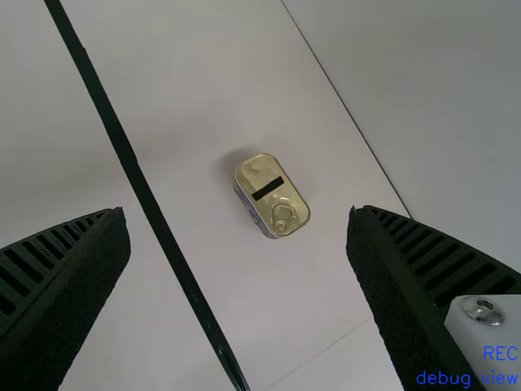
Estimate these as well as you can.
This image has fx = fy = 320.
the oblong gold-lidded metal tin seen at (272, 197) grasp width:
6 cm.
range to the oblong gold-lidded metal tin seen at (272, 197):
37 cm.
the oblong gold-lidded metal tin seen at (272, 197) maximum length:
10 cm.
